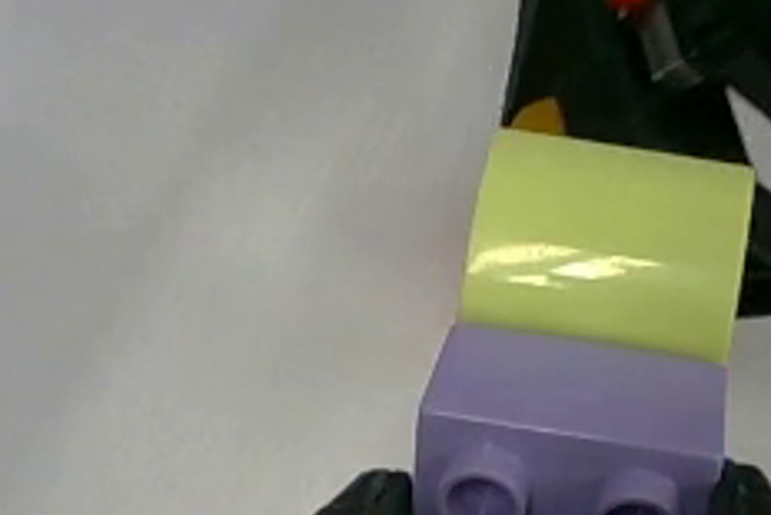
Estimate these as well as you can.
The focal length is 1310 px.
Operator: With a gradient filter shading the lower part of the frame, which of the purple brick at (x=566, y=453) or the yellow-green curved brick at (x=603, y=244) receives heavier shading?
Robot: The purple brick.
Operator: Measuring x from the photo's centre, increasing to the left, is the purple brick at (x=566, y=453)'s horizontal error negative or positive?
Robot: Negative.
